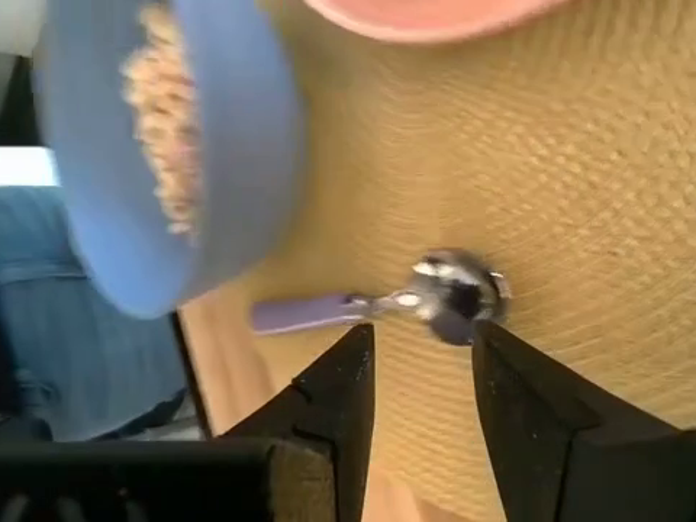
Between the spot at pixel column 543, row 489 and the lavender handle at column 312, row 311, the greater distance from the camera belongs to the lavender handle at column 312, row 311.
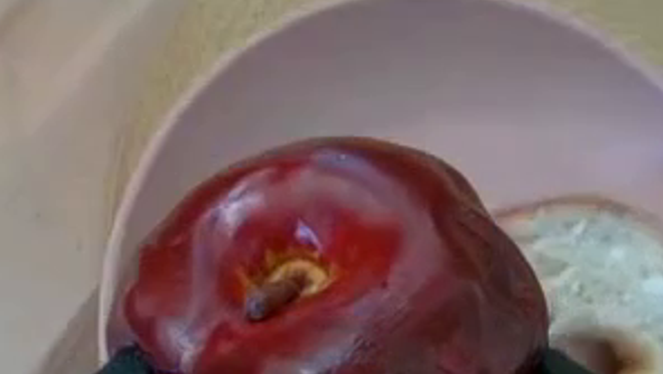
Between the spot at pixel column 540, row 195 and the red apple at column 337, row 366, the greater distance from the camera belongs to the spot at pixel column 540, row 195.
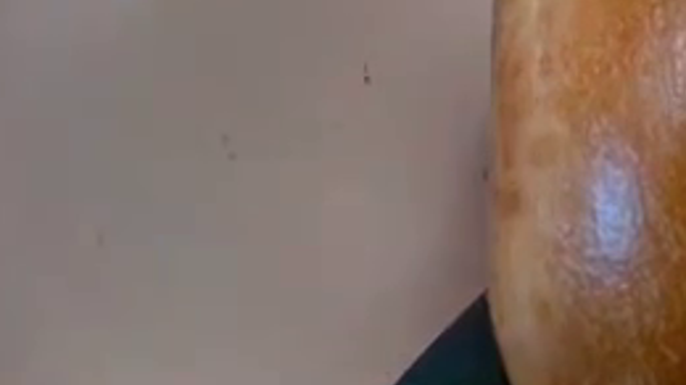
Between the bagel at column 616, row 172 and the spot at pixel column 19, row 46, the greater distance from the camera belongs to the spot at pixel column 19, row 46.
